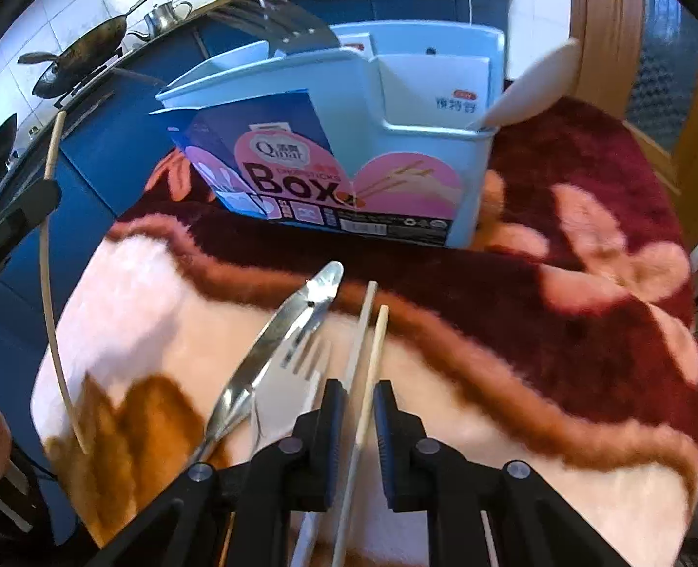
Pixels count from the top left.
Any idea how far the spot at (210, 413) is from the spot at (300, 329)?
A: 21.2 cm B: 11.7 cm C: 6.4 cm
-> C
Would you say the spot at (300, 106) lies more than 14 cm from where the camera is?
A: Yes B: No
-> B
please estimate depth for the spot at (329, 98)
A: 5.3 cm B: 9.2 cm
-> B
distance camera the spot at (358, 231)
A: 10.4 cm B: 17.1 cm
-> B
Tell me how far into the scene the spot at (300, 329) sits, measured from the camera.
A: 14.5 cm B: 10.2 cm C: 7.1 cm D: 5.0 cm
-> A
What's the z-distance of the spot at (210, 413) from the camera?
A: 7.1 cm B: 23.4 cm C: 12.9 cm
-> C
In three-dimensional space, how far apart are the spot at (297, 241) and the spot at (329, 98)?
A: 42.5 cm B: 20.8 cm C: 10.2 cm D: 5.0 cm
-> C
